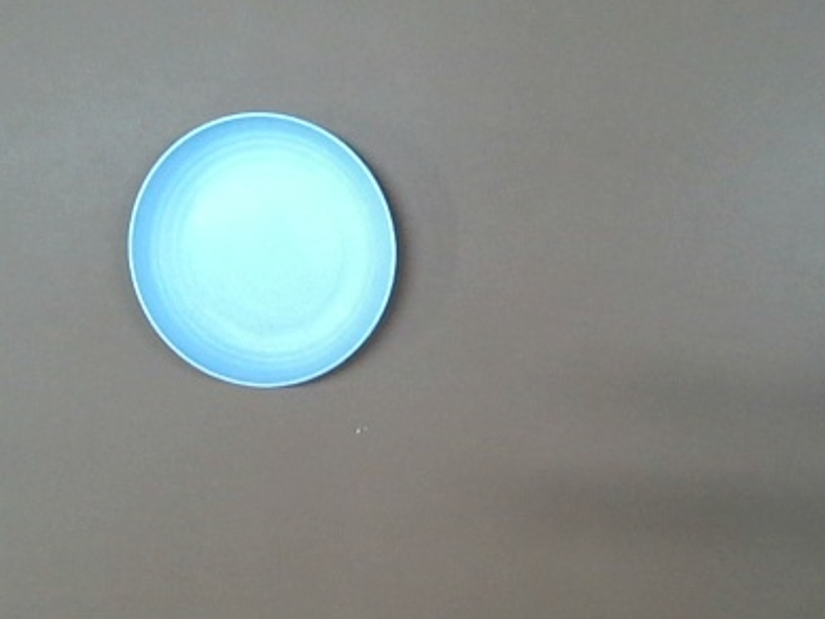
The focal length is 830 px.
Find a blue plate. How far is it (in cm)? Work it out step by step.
Position in the image: (264, 246)
Endpoints: (262, 113), (262, 386)
Size in pixels = 386 − 113 = 273 px
Real size ≈ 20.0 cm
Distance from the camera = focal length × real size / size in pixels = 830 × 20.0 / 273 = 60.8 cm
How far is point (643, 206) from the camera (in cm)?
60.5
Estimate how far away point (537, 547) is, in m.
0.65
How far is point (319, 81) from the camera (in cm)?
60.3
